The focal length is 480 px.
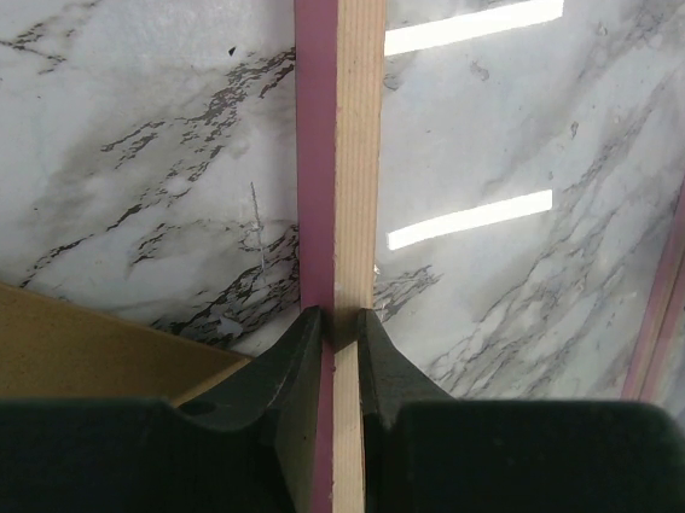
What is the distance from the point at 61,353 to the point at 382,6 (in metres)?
0.12

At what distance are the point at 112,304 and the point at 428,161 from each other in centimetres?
11.4

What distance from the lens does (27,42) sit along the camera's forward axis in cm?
9.8

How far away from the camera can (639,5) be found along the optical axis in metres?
0.22

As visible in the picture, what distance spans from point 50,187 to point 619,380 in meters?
0.42

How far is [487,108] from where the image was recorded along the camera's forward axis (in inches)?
7.22

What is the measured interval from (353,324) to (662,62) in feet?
0.80

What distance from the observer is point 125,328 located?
12.5 centimetres

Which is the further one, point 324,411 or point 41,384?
point 324,411

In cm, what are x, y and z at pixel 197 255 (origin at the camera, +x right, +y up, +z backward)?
(-4.0, 0.0, -13.4)

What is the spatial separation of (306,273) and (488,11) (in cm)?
11.5

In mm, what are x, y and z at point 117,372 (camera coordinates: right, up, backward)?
(-59, -31, -126)

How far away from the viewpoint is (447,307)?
20.9 centimetres

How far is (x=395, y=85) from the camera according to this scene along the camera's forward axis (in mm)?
154

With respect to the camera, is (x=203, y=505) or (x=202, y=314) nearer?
(x=203, y=505)

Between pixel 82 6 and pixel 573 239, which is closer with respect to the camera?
pixel 82 6

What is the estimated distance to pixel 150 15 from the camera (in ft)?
0.36

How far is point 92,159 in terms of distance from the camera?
111 millimetres

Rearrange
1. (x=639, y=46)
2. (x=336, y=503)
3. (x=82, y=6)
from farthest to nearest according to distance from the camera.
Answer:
(x=639, y=46), (x=336, y=503), (x=82, y=6)

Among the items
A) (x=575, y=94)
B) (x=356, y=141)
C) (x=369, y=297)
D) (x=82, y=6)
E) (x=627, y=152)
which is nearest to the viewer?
(x=82, y=6)

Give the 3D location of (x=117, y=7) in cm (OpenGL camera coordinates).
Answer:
(-4.9, 5.4, -10.5)

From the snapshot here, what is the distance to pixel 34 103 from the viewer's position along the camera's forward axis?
102 mm
